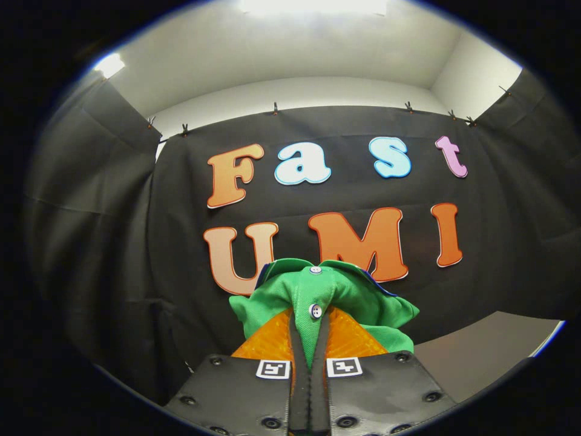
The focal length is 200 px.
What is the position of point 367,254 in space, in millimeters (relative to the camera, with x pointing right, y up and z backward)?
(289, -159, -683)

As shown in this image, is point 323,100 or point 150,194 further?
point 323,100

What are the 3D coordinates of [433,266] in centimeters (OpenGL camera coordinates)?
(59.4, -23.5, -62.9)

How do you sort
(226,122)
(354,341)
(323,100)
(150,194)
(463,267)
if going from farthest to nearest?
(323,100), (226,122), (150,194), (463,267), (354,341)

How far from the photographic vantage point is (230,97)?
157.2cm

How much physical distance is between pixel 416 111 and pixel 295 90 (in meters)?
1.208

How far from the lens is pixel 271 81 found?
5.265ft

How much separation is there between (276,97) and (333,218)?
5.116 ft

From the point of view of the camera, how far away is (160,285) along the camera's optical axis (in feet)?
2.212

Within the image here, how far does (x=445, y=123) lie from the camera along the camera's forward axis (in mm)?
792

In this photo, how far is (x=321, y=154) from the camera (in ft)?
2.769

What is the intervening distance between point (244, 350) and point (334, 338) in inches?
1.86

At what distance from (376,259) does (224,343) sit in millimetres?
807

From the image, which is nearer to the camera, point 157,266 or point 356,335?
point 356,335

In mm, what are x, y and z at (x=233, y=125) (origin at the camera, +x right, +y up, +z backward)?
(-347, 619, -981)

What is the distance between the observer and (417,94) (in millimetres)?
1409

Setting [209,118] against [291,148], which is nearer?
[291,148]

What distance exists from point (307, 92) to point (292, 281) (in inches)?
78.51

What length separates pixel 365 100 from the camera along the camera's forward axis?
142.4cm

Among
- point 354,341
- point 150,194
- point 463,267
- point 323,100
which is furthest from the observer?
point 323,100

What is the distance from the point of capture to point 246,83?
1.614 meters

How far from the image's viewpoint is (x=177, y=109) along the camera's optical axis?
1.656 m

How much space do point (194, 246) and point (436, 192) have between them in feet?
3.728
